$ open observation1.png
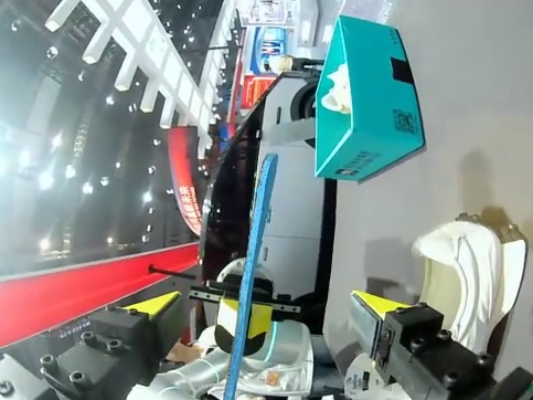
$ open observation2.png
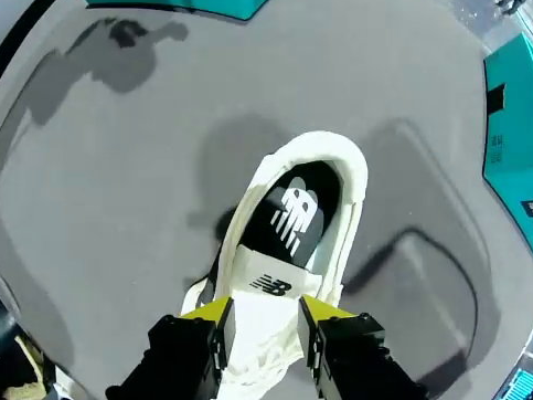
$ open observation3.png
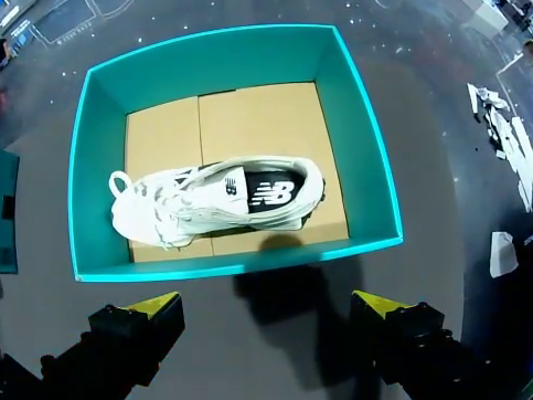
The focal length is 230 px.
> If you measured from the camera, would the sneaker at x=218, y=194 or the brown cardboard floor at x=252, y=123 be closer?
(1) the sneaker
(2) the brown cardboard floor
1
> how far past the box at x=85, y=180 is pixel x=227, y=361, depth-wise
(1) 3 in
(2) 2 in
1
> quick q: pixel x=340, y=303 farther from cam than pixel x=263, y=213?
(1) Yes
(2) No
1
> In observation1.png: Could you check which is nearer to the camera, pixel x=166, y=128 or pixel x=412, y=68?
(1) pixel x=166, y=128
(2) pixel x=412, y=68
2
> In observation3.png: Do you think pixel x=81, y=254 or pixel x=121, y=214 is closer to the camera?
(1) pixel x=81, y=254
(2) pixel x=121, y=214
1
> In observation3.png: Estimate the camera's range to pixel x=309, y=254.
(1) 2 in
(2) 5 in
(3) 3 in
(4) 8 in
4
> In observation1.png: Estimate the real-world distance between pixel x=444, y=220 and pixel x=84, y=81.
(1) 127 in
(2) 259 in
2
